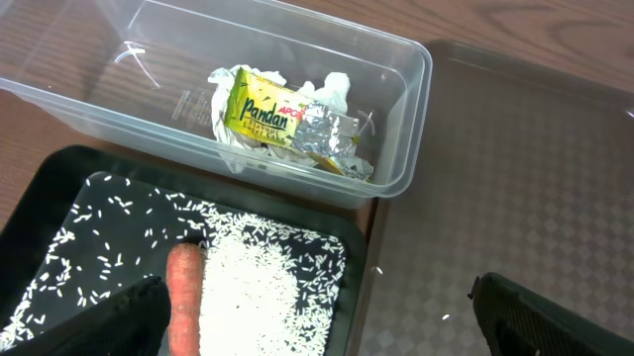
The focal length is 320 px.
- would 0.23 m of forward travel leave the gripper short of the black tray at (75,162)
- Nope
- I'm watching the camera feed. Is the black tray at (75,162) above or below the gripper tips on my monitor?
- Above
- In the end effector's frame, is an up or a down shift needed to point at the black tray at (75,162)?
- Down
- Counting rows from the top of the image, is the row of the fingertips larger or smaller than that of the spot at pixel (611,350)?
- Smaller
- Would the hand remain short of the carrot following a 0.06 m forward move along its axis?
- Yep
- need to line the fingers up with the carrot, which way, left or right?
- Left
